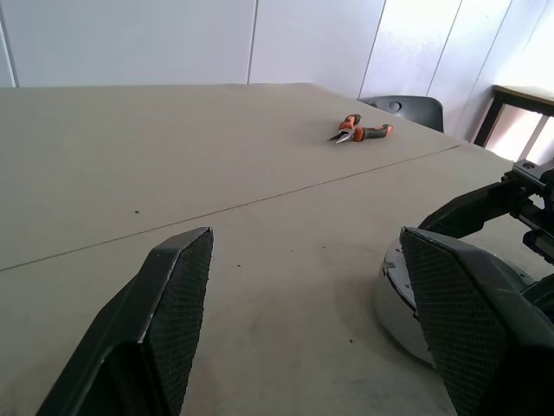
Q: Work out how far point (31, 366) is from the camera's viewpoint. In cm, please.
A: 14.3 centimeters
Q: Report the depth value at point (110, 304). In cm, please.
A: 6.5 centimeters
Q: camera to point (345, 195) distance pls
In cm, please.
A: 33.5 centimeters
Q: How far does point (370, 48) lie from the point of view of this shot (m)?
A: 0.861 meters
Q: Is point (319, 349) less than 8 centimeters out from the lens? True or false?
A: False
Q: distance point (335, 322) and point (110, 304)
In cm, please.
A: 15.0 centimeters
